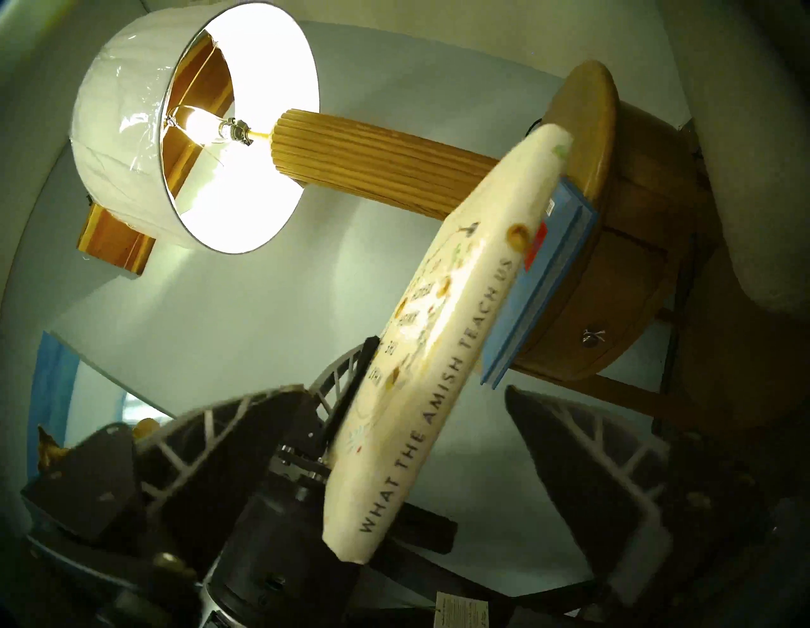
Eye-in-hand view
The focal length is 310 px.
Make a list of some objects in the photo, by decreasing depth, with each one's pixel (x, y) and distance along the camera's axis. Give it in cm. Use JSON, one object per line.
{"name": "wooden frame", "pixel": [202, 80], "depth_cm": 85.7}
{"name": "wooden table lamp", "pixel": [640, 176], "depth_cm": 25.9}
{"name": "blue book", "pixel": [569, 219], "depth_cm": 22.6}

